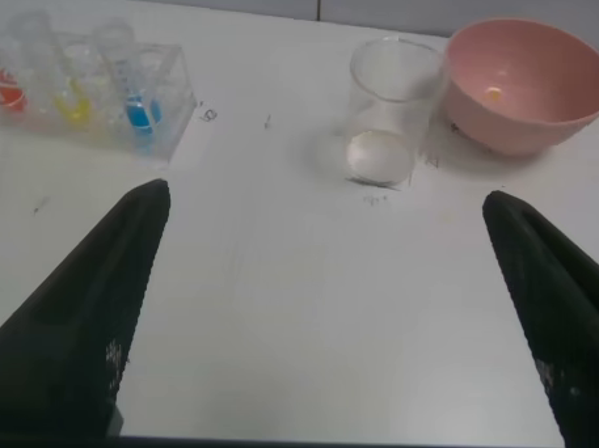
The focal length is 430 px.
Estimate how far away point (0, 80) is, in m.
0.405
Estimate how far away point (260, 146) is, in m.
0.428
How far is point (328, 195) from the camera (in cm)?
39.3
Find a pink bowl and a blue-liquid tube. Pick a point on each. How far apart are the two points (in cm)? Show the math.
Pink bowl: pixel (531, 87), depth ≈ 43.5 cm
Blue-liquid tube: pixel (114, 38), depth ≈ 33.7 cm
Offset in the image plane ≈ 38.8 cm
Depth offset = 43.5 − 33.7 = 9.8 cm
Distance = √(offset in the image plane² + depth offset²) = √(38.8² + 9.8²) = 40.0 cm
